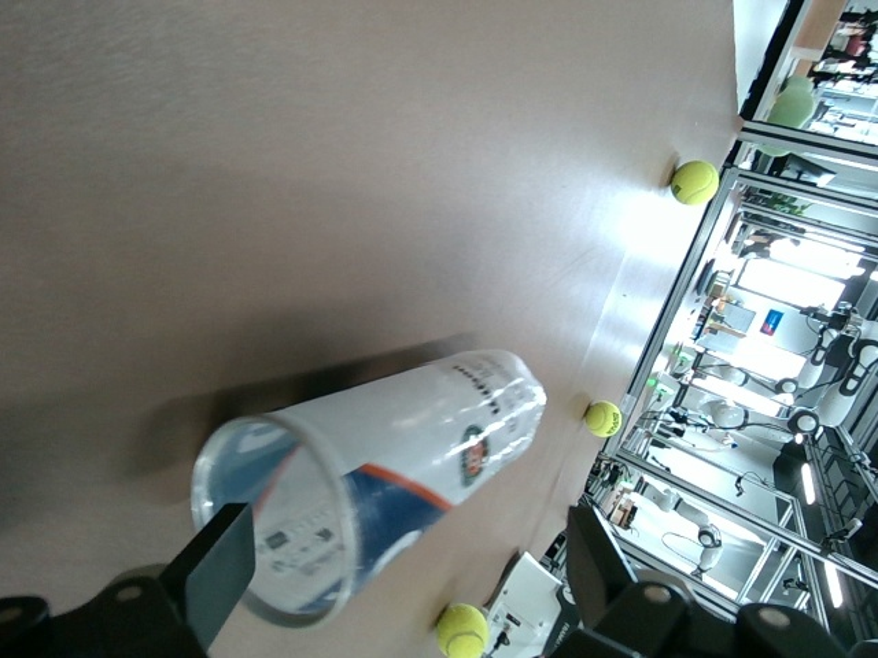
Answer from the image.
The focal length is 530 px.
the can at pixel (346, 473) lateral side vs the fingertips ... left
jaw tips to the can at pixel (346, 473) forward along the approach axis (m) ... 0.019
